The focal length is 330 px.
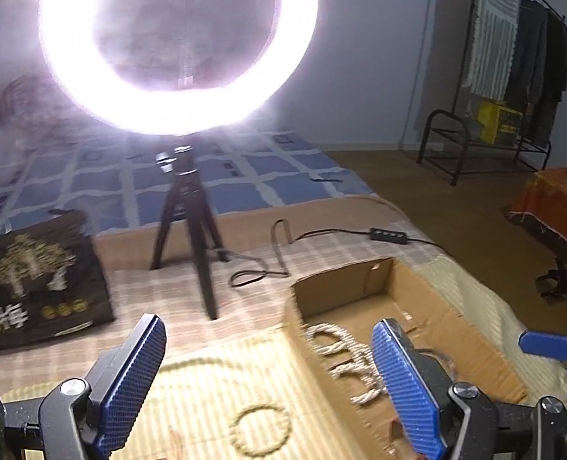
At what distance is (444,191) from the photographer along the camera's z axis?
1696mm

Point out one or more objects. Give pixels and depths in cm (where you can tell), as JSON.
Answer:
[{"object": "black tripod", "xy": [199, 233], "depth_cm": 37.5}, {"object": "pale bead bracelet", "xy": [260, 431]}, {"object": "black printed bag", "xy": [12, 287], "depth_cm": 26.8}]

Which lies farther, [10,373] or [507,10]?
[507,10]

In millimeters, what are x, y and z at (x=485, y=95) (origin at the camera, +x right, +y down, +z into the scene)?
(1272, -841, 1695)

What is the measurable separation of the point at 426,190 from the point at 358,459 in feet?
5.311

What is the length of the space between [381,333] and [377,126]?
214.5cm

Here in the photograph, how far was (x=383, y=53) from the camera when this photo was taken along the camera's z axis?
176.8cm

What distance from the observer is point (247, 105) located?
1.088 ft

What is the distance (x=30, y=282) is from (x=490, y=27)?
2.281 meters

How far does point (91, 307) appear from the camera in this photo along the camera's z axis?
12.90 inches

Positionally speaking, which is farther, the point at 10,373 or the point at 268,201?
the point at 268,201

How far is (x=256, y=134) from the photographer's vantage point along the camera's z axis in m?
1.079

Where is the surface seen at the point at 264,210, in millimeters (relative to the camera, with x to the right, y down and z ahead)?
(-35, -36, 617)

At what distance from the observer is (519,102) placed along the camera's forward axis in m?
1.823

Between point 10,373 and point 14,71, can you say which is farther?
point 14,71

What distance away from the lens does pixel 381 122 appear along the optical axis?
80.40 inches

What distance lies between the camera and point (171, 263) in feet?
1.531

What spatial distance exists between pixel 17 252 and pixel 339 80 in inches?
72.55
